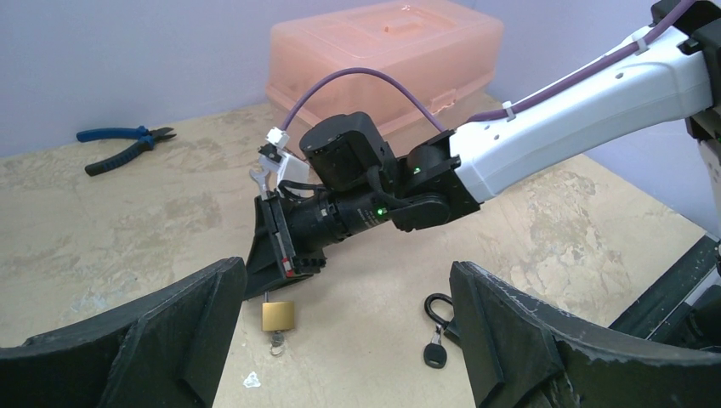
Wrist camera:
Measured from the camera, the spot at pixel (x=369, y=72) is 46 centimeters away.
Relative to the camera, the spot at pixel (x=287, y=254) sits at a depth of 38 centimeters.
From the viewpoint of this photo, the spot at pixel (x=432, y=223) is 35 centimeters away.
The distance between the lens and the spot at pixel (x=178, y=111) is 69 centimeters.
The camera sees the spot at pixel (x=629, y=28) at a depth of 68 centimeters.
